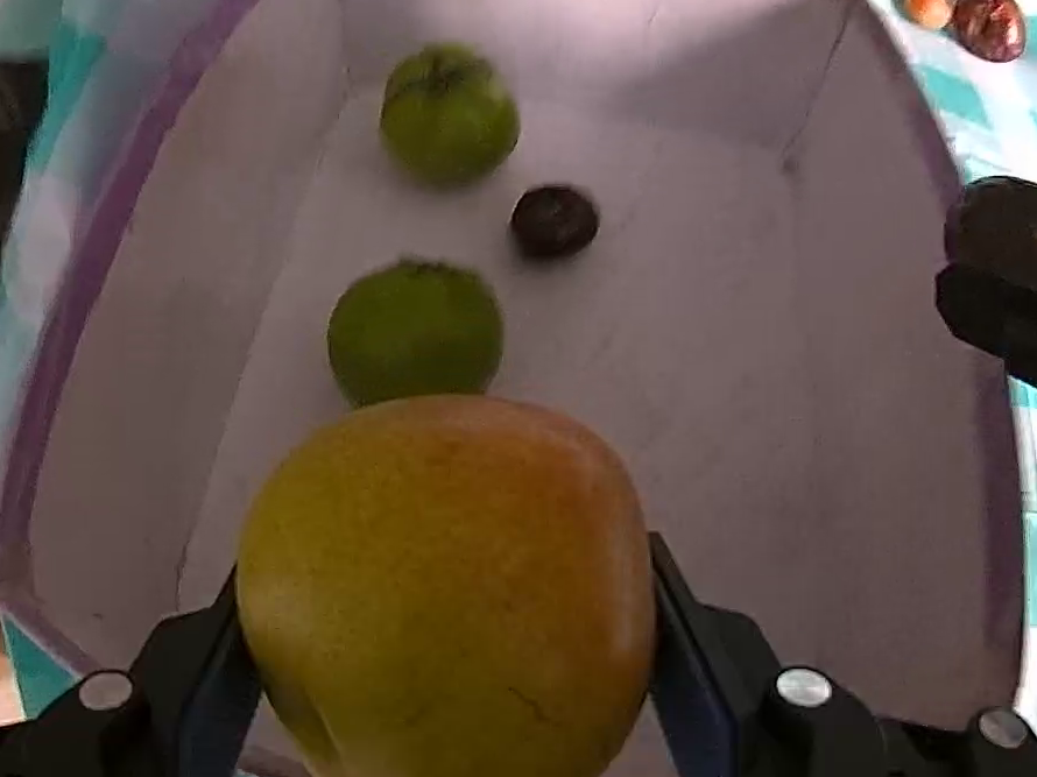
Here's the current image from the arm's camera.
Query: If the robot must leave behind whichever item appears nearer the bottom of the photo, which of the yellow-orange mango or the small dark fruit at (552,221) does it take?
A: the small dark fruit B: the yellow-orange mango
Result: A
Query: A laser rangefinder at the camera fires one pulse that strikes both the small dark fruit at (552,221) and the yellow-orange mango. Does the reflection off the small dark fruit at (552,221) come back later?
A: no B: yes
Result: B
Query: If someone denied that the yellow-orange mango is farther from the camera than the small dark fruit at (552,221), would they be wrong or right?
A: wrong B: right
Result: B
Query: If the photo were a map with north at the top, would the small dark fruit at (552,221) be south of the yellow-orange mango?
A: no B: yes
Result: A
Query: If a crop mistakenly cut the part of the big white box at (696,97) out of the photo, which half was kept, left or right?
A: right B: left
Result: B
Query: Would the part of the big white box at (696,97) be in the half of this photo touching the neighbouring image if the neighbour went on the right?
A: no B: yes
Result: B
